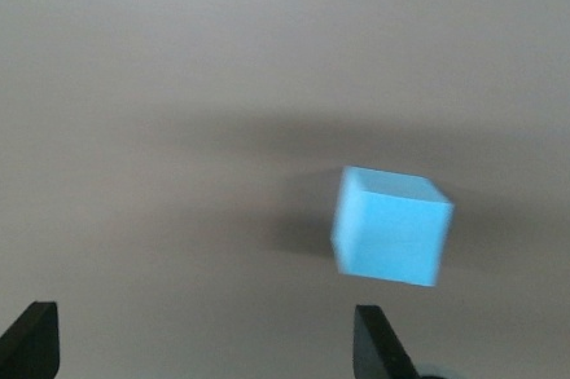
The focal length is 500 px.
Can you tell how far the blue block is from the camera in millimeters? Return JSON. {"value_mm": 308}
